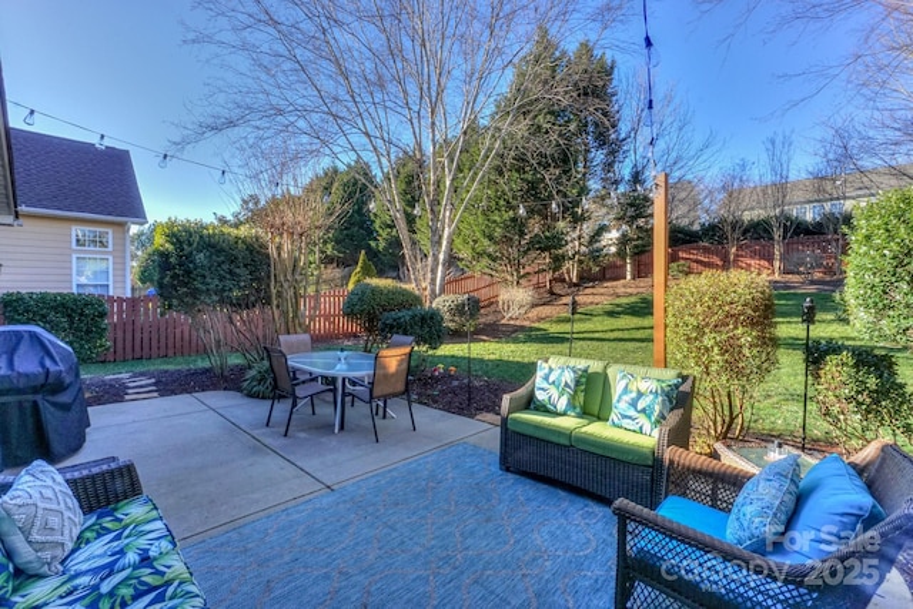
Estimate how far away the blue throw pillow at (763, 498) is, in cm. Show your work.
Endpoints: (792, 454), (748, 551)
True size ≈ 41.6 cm
Size in pixels = √((792 - 748)² + (551 - 454)²) = 107 px
Focal length ≈ 420 px
Depth = focal length · true size / size in pixels = 420 · 41.6 / 107 = 163.3 cm
